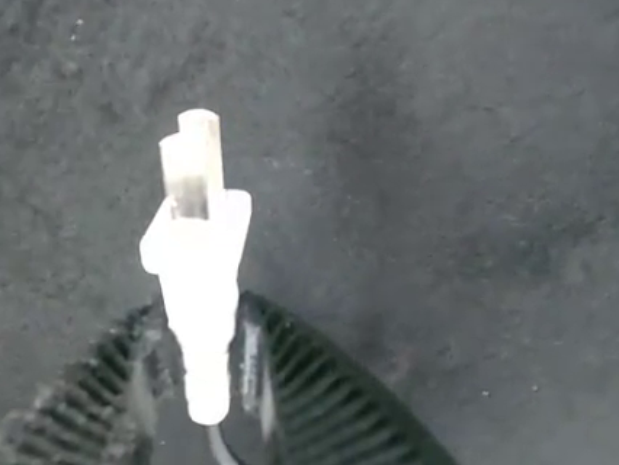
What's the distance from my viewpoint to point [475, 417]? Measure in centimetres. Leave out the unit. 20
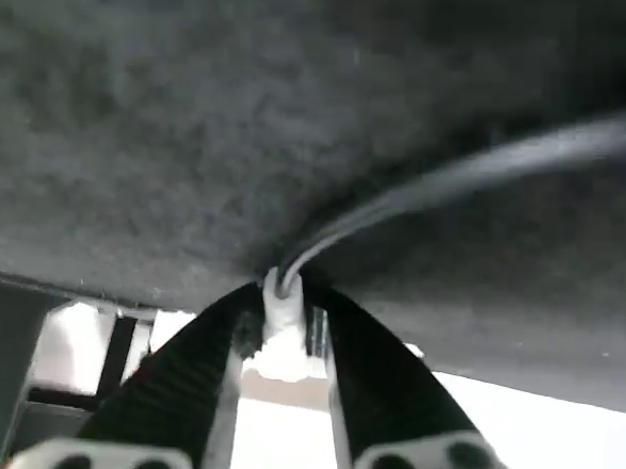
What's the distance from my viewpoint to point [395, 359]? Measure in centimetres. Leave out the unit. 10
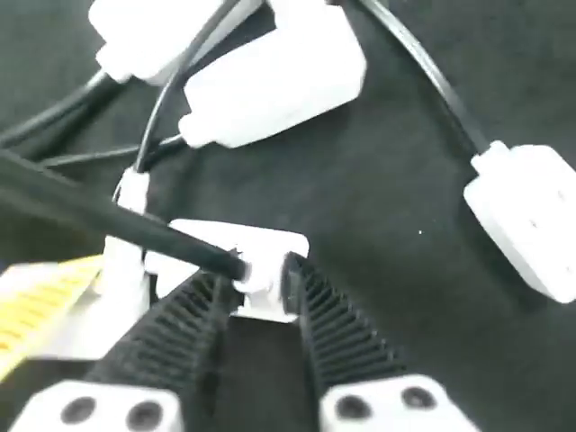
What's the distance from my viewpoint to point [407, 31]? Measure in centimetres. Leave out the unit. 14
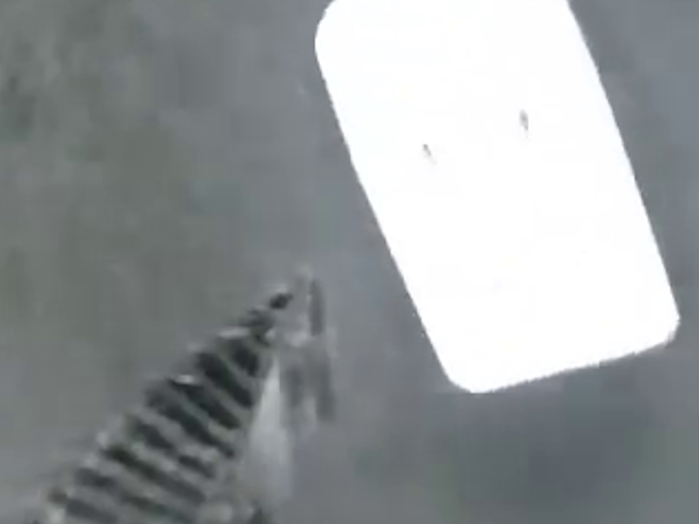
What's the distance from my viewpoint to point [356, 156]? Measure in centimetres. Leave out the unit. 14
